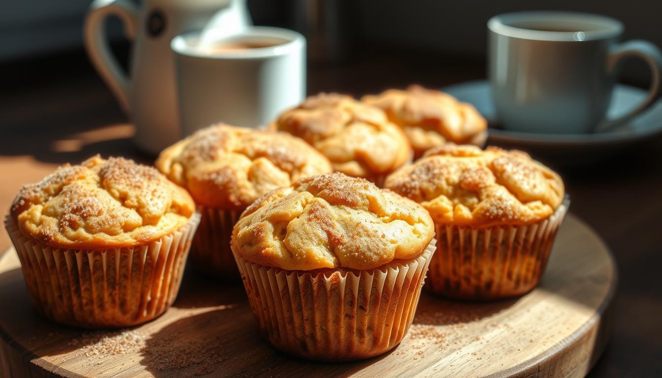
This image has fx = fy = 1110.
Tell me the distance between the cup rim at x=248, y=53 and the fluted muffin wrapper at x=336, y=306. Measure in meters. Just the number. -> 0.21
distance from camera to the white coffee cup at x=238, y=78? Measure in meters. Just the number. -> 0.59
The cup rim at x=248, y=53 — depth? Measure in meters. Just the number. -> 0.60
